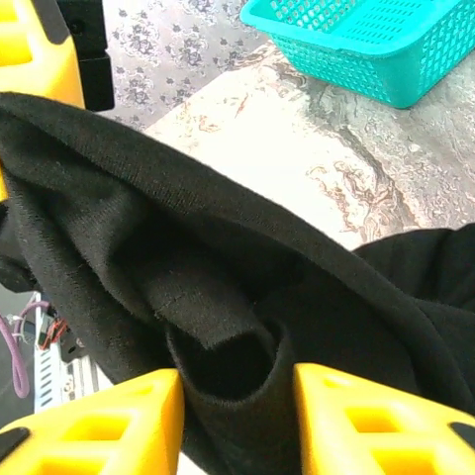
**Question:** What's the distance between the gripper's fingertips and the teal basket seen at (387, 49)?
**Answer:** 324 millimeters

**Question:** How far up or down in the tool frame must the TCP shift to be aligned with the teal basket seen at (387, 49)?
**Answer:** up: 78 millimeters

